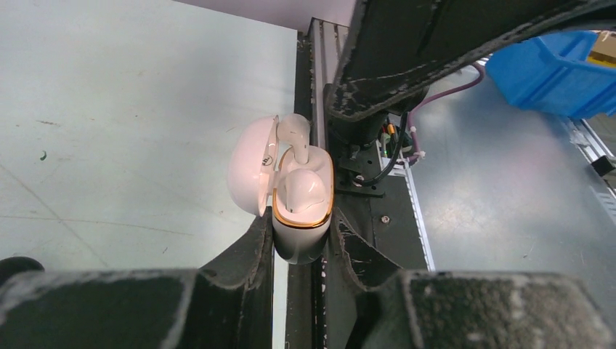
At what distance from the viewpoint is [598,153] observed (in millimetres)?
576

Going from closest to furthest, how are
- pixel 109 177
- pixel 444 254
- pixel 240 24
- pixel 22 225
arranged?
pixel 22 225 → pixel 109 177 → pixel 444 254 → pixel 240 24

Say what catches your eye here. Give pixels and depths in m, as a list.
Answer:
- charging case (298,248): 0.113 m
- white earbuds (304,187): 0.110 m

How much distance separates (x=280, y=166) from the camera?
12.1cm

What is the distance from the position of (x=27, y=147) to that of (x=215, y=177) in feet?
0.601

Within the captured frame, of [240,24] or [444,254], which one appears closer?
[444,254]

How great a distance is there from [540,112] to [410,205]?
43.8cm

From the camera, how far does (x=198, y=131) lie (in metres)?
0.375

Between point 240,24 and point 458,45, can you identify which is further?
point 240,24

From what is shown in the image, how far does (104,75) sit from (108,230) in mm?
222

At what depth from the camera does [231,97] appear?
0.425 meters

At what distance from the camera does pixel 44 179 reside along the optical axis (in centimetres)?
29.3

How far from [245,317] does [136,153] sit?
0.344m

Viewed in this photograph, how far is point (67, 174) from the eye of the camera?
0.302 metres

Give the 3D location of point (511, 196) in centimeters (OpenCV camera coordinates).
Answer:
(28.6, 3.0, 44.1)

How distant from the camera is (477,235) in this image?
383 mm

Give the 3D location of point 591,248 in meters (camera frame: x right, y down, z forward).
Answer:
(0.381, 0.099, 0.419)

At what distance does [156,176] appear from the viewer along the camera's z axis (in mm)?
326
